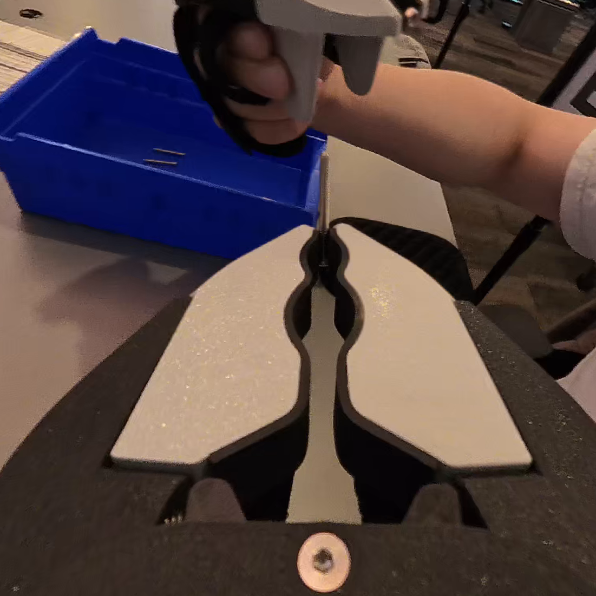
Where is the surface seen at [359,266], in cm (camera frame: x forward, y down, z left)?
(10.5, -0.8, -1.6)

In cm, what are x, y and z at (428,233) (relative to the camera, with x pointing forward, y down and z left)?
(52.8, -8.3, -16.6)

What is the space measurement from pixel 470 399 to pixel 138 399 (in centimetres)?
5.6

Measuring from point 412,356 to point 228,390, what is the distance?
0.034 meters

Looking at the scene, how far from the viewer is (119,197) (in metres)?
0.396

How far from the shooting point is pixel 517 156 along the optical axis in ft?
1.197

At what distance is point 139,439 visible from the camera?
0.231 feet

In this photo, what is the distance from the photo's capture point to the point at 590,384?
355 millimetres

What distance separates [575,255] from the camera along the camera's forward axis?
6.086 ft

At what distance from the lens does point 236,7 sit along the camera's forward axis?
0.159 meters

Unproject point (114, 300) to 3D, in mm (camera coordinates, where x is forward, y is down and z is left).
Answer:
(400, -1, 159)

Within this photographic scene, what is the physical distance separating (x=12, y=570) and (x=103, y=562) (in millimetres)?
13

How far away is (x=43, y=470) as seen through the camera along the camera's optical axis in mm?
67

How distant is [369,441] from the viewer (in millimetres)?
71

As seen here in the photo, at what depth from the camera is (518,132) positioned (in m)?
0.355
